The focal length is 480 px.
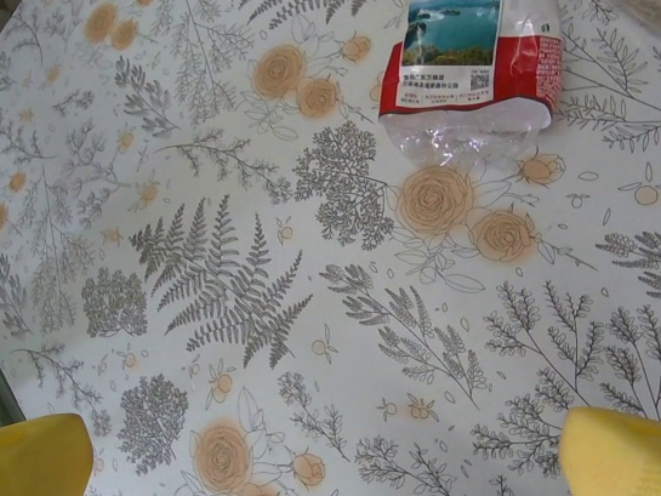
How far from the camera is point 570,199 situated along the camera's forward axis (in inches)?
9.15

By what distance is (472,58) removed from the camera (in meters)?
0.234

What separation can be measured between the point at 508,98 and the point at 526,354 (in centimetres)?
12.1

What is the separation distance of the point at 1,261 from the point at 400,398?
1.213 feet

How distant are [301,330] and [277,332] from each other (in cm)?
1.6

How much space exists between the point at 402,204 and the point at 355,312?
0.066m

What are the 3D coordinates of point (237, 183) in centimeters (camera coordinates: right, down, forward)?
(-6.3, -4.3, 31.8)

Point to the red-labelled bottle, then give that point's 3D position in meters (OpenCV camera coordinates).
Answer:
(474,55), at (0.071, -0.094, 0.233)

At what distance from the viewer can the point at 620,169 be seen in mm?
226

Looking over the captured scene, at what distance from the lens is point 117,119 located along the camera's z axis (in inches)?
15.13

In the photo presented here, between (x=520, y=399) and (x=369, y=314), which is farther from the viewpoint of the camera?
(x=369, y=314)

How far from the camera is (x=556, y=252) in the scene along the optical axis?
0.230 meters

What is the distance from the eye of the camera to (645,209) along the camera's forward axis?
21.9 centimetres

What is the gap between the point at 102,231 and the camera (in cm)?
36.2

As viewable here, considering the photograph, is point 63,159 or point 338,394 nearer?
point 338,394

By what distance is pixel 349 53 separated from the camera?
0.305 metres

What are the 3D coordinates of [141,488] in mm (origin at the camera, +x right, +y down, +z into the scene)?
(-121, 153, 295)

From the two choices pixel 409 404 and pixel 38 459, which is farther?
pixel 409 404
